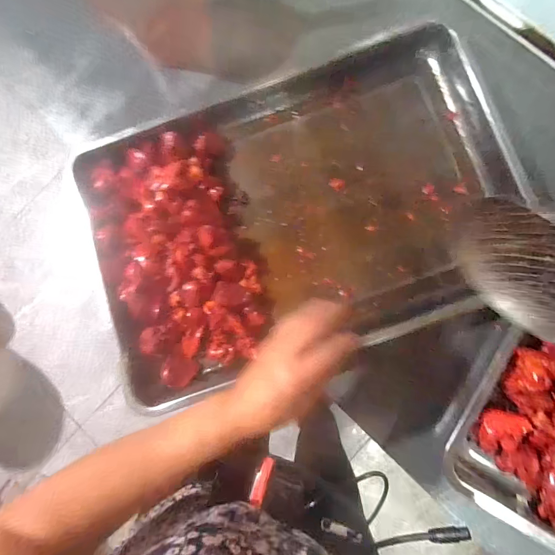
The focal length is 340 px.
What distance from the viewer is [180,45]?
51.2 cm

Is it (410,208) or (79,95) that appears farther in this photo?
(79,95)

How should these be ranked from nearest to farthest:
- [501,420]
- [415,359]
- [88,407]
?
[501,420] < [415,359] < [88,407]

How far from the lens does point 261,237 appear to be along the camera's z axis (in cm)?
50.3

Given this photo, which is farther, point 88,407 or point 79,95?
point 88,407

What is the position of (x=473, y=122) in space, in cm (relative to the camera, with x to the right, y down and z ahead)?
(28.1, -22.3, 46.3)

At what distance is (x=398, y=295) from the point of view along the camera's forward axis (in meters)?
0.475

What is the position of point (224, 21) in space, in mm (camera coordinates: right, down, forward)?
(-81, -398, 500)

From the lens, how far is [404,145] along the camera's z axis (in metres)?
0.489

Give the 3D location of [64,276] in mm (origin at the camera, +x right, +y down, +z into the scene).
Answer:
(-904, -9, 1466)

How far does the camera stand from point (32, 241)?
55.93 inches

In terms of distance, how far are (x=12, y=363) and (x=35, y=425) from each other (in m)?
0.397

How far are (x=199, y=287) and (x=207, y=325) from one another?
0.055m

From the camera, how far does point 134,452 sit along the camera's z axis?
1.127ft

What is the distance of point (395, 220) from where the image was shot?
48.4 cm

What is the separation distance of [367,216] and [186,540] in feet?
1.354

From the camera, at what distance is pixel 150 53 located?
50.9 cm

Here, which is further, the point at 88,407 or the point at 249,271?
the point at 88,407

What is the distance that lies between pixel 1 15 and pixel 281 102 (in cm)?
51.6

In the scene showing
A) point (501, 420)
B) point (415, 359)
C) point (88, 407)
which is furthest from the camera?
point (88, 407)

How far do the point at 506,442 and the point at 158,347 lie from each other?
478 millimetres

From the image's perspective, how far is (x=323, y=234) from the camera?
0.494 metres

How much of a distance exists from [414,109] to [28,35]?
651 mm
